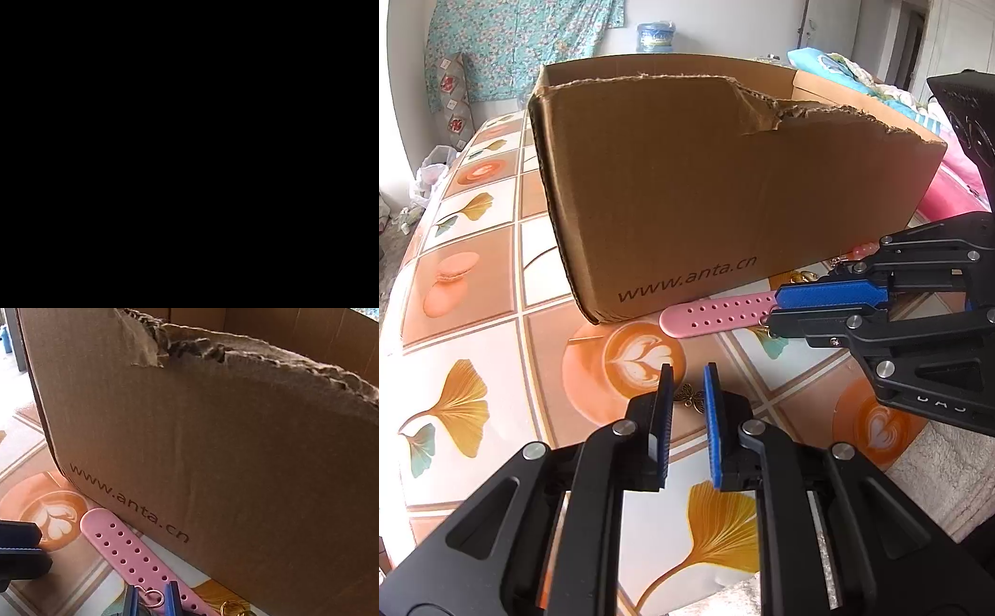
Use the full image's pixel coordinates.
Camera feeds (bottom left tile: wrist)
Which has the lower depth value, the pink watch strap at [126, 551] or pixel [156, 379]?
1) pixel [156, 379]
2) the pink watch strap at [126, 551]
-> 1
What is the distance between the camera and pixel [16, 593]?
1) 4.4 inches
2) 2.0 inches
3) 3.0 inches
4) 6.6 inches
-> 1
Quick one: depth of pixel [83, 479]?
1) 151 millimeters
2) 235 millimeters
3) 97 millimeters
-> 1
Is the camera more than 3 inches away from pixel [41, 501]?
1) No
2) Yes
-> 2
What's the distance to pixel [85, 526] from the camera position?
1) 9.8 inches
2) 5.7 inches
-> 2
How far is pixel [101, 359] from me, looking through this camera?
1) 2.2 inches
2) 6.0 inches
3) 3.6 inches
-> 3
